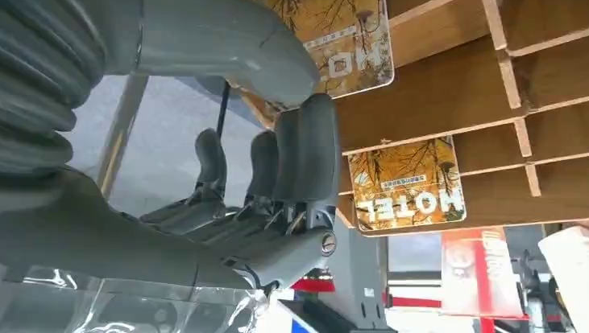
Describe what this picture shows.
A dark grey robotic hand is reaching near a wooden rack with narrow slots, where orange-brown cards printed with the word HOTEL can be seen, with a cluttered room behind.
Find the distance between the card printed HOTEL at pixel <407, 184> and the camera. Answer in metres. Digits only.
0.171
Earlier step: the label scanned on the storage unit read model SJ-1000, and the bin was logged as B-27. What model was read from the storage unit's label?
SJ-1000
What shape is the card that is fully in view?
Rectangular with rounded corners
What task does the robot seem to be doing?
It seems to be handling HOTEL cards at a wooden slotted rack.
